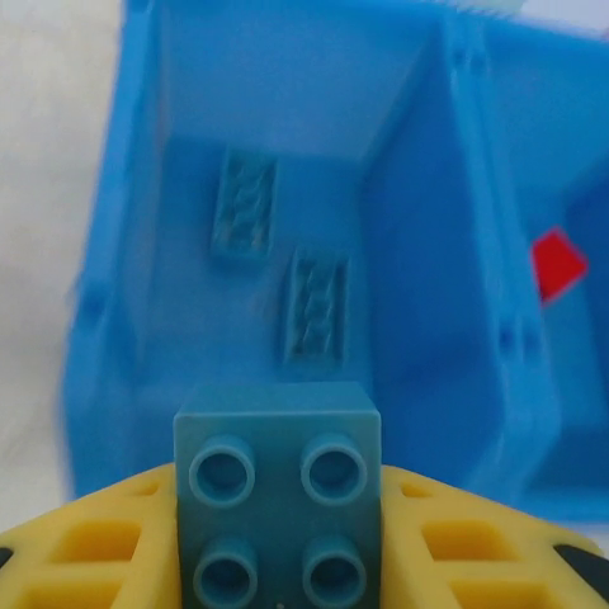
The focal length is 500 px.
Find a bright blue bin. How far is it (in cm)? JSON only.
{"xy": [432, 133], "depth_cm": 23.2}
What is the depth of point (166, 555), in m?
0.061
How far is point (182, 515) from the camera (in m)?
0.072
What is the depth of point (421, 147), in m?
0.241
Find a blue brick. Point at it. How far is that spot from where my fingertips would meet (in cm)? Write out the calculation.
Where the fingertips would meet: at (281, 494), depth ≈ 9.3 cm
Blue brick: at (277, 462), depth ≈ 8.0 cm
Forward = object depth - fingertip depth = 8.0 - 9.3 = -1.3 cm
Right of the fingertips ≈ -0.1 cm
Down from the fingertips ≈ -1.0 cm
Total distance = sqrt(forward^2 + right^2 + down^2) = sqrt((-1.3)^2 + (-0.1)^2 + (-1.0)^2) = 1.6 cm
